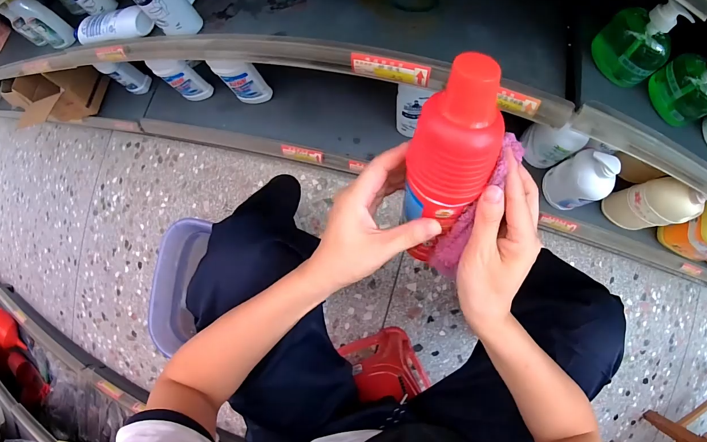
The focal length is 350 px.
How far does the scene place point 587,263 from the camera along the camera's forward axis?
30.67 inches

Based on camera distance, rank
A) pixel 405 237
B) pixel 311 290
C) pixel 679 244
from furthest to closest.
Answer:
pixel 679 244, pixel 311 290, pixel 405 237

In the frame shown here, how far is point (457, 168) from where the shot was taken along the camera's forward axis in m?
0.24

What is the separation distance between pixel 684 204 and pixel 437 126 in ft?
1.90

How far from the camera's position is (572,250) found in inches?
30.93

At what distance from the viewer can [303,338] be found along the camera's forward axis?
0.39 meters

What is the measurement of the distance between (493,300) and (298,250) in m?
0.22

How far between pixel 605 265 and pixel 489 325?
759mm

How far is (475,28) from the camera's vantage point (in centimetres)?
39.2

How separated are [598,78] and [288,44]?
40.0cm

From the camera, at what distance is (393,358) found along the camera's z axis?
0.65 metres

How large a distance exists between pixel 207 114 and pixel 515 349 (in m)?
0.83

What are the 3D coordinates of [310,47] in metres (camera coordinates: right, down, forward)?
(-0.058, -0.217, 0.400)

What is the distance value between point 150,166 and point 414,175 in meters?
0.96

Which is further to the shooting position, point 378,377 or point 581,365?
point 378,377

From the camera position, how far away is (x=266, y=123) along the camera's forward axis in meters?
0.77

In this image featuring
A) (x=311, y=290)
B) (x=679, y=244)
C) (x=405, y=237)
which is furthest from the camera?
(x=679, y=244)

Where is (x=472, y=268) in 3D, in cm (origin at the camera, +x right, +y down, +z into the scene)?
(9.4, 3.8, 26.4)

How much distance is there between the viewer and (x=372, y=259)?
11.61 inches

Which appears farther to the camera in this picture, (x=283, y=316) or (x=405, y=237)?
(x=283, y=316)

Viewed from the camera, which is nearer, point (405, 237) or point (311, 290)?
point (405, 237)

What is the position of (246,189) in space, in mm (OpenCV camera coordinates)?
(-283, -85, 893)

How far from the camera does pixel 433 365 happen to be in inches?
31.27
